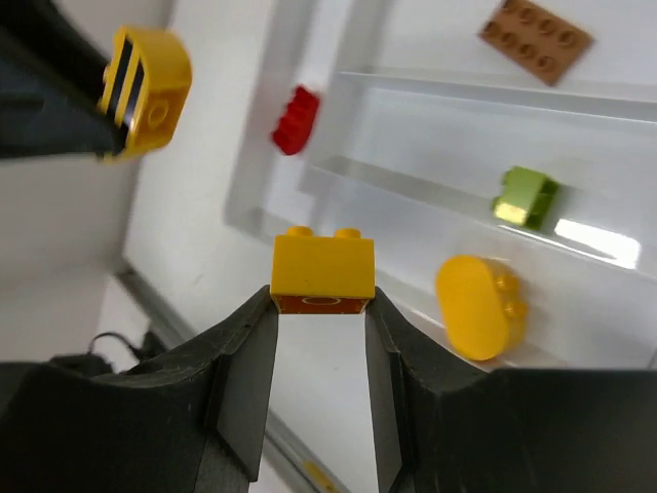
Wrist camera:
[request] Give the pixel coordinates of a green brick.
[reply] [526, 196]
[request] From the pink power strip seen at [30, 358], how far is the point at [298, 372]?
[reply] I don't see the pink power strip anywhere in the frame.
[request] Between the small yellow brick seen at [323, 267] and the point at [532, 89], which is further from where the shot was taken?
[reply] The point at [532, 89].
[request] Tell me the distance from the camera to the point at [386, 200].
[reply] 12.8 inches.
